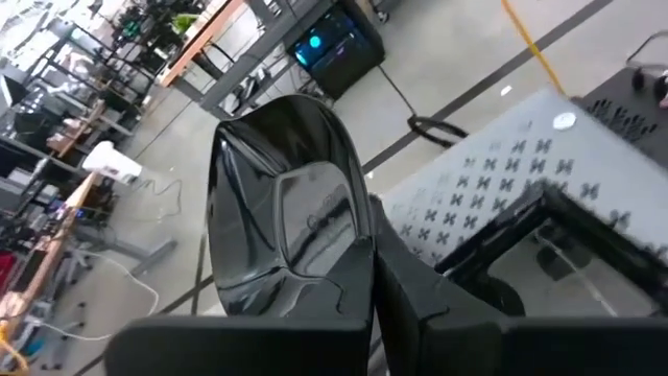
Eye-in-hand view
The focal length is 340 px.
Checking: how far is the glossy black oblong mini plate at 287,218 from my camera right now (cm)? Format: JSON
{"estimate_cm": 14.0}
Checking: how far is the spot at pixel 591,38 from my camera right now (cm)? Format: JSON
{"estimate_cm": 131.8}
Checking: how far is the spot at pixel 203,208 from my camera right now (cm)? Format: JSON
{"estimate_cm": 286.2}
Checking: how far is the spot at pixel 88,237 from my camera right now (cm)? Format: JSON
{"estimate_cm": 259.2}
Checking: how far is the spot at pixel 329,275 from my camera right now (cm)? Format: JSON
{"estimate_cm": 7.6}
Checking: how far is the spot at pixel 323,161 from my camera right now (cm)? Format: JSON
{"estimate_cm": 13.1}
